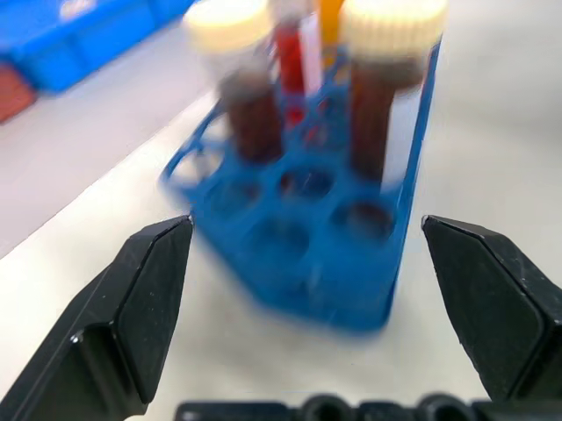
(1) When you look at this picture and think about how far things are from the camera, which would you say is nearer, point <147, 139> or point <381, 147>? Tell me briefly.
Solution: Point <381, 147> is in front.
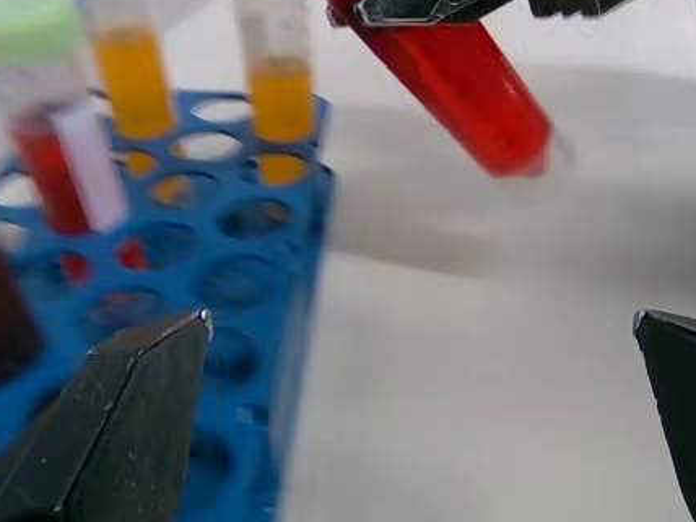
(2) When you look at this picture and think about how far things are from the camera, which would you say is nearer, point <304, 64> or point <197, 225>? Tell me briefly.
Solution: Point <197, 225> is in front.
